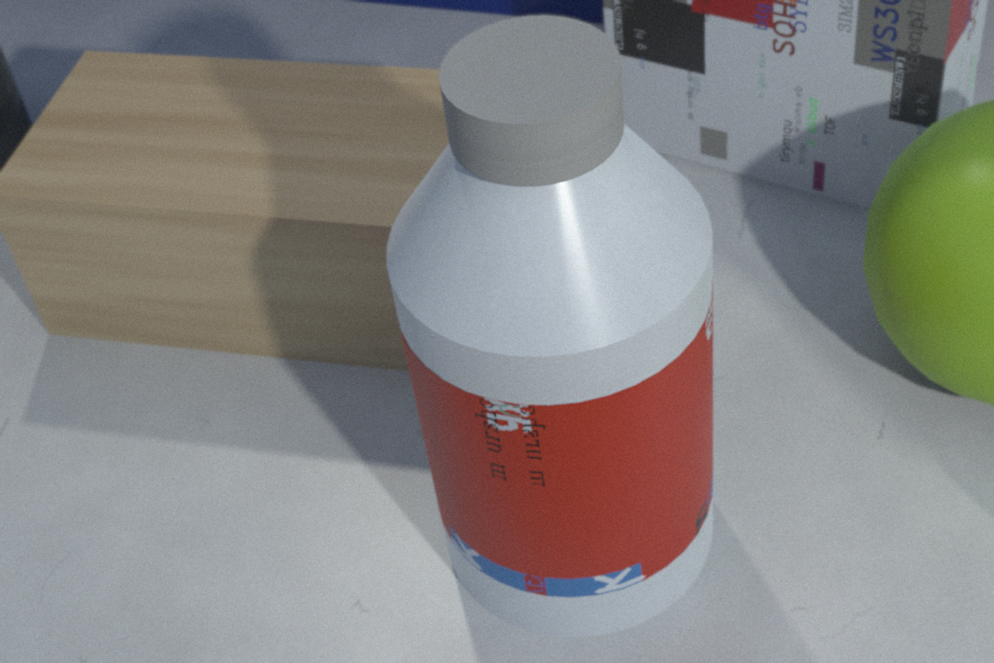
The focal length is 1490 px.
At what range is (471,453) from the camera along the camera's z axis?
0.277 meters

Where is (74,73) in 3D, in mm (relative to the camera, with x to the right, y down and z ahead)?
(-112, -68, 392)

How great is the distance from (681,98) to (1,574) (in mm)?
211

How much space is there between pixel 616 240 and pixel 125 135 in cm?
16.9

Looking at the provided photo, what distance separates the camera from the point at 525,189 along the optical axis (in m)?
0.245

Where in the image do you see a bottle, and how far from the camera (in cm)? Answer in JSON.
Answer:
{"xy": [559, 337], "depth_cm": 25.0}

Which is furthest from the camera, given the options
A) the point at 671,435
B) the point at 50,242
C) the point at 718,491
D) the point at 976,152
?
the point at 50,242

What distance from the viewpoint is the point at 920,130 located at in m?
0.368

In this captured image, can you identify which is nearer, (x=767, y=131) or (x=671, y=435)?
(x=671, y=435)

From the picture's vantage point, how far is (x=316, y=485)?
0.348 metres

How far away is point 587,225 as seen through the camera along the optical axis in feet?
0.810

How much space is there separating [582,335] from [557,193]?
0.024 metres

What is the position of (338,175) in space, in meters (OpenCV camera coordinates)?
(-0.037, -0.037, 0.350)

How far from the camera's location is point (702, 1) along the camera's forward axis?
0.375m

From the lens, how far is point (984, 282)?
0.303 meters

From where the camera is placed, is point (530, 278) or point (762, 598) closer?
point (530, 278)

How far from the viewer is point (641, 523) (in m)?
0.288
